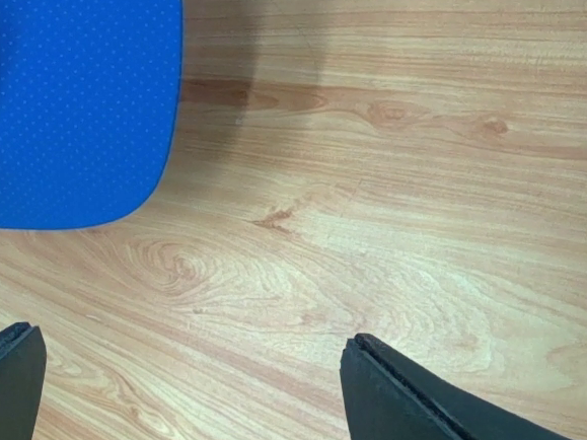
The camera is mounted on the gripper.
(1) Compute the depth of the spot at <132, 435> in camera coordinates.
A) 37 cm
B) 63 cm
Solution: A
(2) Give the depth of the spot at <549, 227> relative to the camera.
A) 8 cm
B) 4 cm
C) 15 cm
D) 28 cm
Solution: D
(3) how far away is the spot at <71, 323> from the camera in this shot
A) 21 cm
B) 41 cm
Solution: B
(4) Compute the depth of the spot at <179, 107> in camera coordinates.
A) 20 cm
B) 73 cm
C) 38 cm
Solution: C
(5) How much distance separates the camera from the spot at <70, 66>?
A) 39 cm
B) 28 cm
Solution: B
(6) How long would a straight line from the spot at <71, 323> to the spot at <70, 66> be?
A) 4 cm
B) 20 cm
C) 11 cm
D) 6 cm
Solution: B
